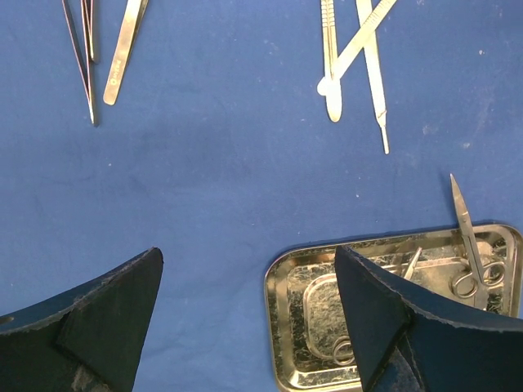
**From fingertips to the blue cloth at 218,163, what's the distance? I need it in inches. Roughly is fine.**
Close to 5 inches.

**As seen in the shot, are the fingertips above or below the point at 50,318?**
In the shot, the fingertips are above the point at 50,318.

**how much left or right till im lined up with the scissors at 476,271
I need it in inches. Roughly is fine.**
Roughly 8 inches right.

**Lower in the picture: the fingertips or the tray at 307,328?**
The tray at 307,328 is lower in the picture.

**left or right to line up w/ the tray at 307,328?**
I'd say right.

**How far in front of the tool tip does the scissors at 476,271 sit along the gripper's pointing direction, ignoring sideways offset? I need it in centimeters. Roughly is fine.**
Close to 7 centimeters.

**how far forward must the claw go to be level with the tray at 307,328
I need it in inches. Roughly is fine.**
1 inch or so.

